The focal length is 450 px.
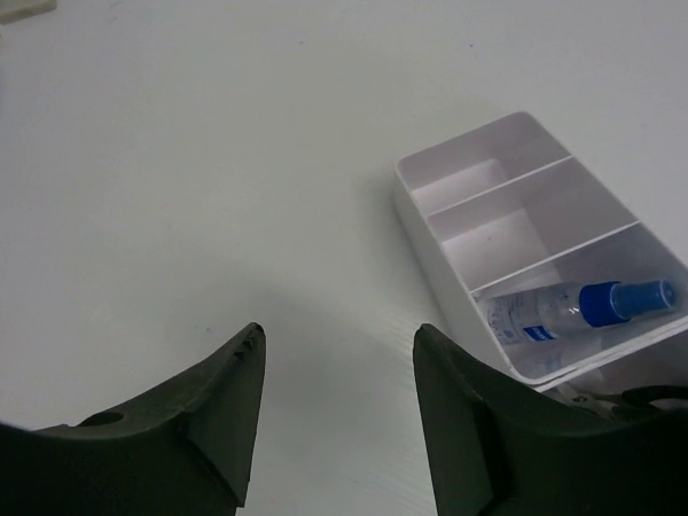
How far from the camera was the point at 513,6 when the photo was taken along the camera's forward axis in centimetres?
37.9

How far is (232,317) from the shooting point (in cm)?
34.3

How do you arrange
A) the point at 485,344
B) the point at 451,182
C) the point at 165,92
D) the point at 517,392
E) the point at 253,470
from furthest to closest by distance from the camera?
the point at 165,92, the point at 451,182, the point at 253,470, the point at 485,344, the point at 517,392

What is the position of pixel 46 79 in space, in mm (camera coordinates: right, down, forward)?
(-266, -159, 402)

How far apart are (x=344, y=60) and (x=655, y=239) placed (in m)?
0.27

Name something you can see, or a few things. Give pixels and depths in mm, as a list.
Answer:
- blue-capped bottle (575, 307): 237 mm
- organiser (511, 233): 335 mm

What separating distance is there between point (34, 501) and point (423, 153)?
0.904ft

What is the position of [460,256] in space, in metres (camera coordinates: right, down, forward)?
(0.086, -0.001, 0.335)

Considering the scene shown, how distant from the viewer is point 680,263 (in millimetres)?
206

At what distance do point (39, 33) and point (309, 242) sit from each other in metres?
0.32

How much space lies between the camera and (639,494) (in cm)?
4.2

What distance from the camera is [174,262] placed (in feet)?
1.17

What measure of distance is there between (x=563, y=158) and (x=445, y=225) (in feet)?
0.26

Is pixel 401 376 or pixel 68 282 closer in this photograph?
pixel 401 376

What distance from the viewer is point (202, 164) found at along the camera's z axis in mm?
371

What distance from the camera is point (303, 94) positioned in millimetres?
377

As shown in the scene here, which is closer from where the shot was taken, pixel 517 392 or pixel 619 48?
pixel 517 392

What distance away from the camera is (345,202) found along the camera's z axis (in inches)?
13.95
